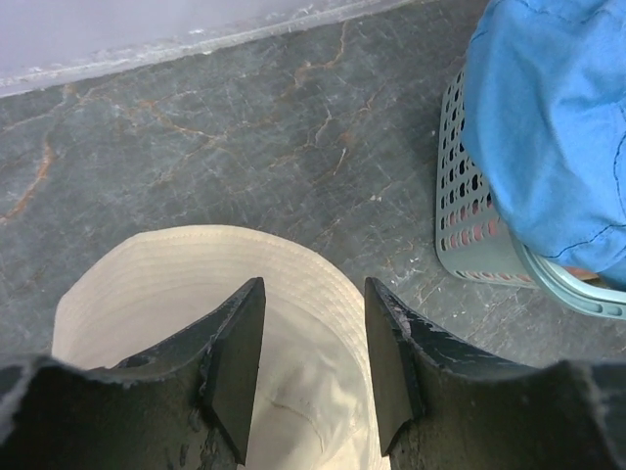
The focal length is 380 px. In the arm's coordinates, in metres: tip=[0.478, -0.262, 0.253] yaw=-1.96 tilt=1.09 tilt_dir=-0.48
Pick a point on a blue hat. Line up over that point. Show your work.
Blue hat: at (544, 132)
Spot straight below the gripper: (291, 293)
Error right in the image: about 0.115 m
Error up in the image: about 0.074 m
Image right, in the arm's axes = (cos(yaw), sin(yaw)) = (cos(-1.96), sin(-1.96)) = (-0.379, -0.925)
Image up, in the arm's axes = (-sin(yaw), cos(yaw)) = (0.925, -0.379)
Move = error right * image right + error up * image up = 0.115 * (-0.379, -0.925) + 0.074 * (0.925, -0.379) = (0.025, -0.134) m
Target = tip + move = (0.478, -0.262) + (0.025, -0.134) = (0.503, -0.396) m
Length of the move = sqrt(0.025^2 + (-0.134)^2) = 0.136 m
Already lined up (within 0.02 m)? 0.136 >= 0.02, so no
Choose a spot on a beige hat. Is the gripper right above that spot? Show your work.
Beige hat: at (163, 278)
Spot straight below the gripper: (291, 293)
Error right in the image: about -0.075 m
Error up in the image: about 0.010 m
Image right, in the arm's axes = (cos(yaw), sin(yaw)) = (cos(-1.96), sin(-1.96)) = (-0.379, -0.925)
Image up, in the arm's axes = (-sin(yaw), cos(yaw)) = (0.925, -0.379)
Move = error right * image right + error up * image up = -0.075 * (-0.379, -0.925) + 0.010 * (0.925, -0.379) = (0.038, 0.066) m
Target = tip + move = (0.478, -0.262) + (0.038, 0.066) = (0.516, -0.196) m
Length of the move = sqrt(0.038^2 + 0.066^2) = 0.076 m
Lined up (within 0.02 m)? 0.076 >= 0.02, so no
